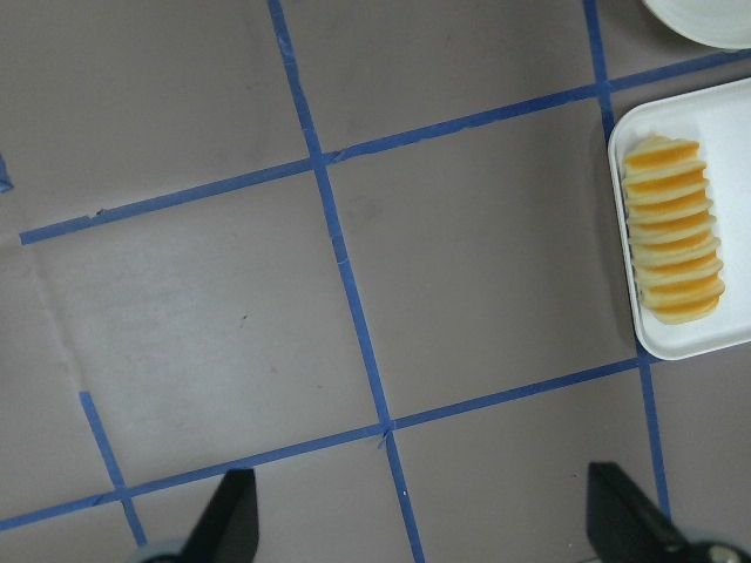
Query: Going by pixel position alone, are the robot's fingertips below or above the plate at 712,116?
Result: In the camera image, the robot's fingertips are below the plate at 712,116.
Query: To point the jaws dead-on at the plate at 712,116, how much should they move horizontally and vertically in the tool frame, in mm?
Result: It's 262 mm to the right and 160 mm up.
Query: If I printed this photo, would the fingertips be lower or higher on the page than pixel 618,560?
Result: The fingertips are higher in the photo.
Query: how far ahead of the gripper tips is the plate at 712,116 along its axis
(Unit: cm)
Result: Approx. 30.6 cm.
